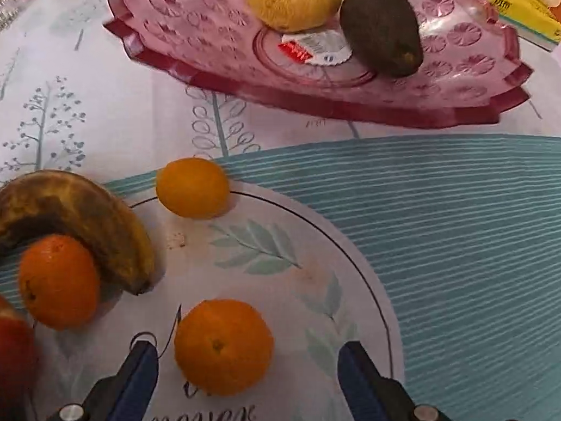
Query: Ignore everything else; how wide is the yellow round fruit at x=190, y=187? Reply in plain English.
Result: roughly 36 millimetres
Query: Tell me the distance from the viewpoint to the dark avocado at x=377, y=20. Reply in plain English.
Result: The dark avocado at x=377, y=20 sits about 159 millimetres away.
